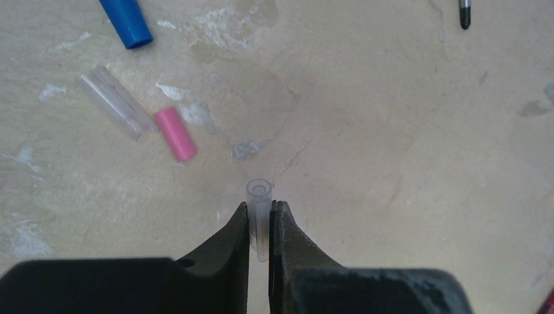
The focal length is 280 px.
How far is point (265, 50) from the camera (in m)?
0.169
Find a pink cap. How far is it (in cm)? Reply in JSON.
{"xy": [166, 117], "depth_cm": 15.7}
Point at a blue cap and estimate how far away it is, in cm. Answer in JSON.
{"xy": [131, 19], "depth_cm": 13.7}
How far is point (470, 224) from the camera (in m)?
0.249
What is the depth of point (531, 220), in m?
0.269
